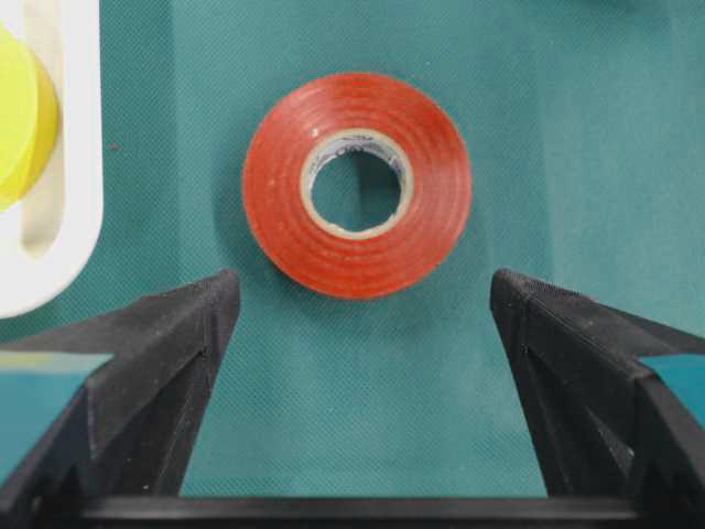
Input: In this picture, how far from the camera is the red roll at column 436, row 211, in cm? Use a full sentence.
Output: The red roll at column 436, row 211 has a depth from the camera of 22.5 cm.
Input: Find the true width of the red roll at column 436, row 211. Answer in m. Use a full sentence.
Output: A grasp on the red roll at column 436, row 211 requires a jaw opening of about 0.074 m.
